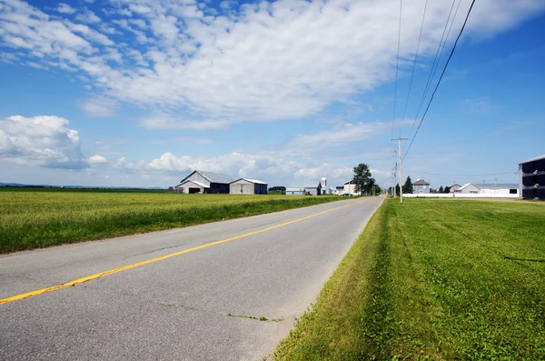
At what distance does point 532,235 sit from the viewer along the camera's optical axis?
465 inches

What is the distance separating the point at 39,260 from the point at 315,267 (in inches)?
251

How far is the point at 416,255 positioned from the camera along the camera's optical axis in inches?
313

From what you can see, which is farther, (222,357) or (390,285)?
(390,285)

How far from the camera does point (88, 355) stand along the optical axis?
3168 mm

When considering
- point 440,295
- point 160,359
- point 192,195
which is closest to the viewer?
point 160,359

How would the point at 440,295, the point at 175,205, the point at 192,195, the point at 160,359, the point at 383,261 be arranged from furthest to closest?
the point at 192,195, the point at 175,205, the point at 383,261, the point at 440,295, the point at 160,359

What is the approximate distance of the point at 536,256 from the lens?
796 cm

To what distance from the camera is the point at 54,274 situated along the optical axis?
5.97m

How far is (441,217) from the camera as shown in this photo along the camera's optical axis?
1895 cm

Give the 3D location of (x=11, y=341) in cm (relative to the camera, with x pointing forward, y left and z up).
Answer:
(334, 277, -170)

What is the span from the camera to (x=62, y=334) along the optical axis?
3.54m

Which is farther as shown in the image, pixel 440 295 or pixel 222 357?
pixel 440 295

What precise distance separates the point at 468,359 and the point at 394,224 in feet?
42.6

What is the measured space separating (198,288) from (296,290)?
171 centimetres

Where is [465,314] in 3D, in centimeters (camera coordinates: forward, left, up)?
(420, -258, -178)

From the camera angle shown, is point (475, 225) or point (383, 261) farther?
point (475, 225)

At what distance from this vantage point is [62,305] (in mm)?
4328

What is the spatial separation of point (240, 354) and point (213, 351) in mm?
294

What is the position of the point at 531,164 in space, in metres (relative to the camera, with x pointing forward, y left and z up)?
(65.69, -54.12, 3.41)

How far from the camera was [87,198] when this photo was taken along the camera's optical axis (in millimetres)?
39562

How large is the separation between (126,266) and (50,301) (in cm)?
213

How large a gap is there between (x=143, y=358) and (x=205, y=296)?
71.1 inches
